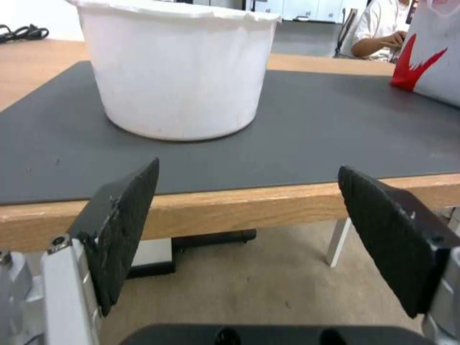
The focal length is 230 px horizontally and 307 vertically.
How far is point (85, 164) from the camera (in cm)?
20.6
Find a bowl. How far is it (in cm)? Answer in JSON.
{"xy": [177, 72], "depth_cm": 21.3}
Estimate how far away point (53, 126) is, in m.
0.25
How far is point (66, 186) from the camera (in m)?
0.18
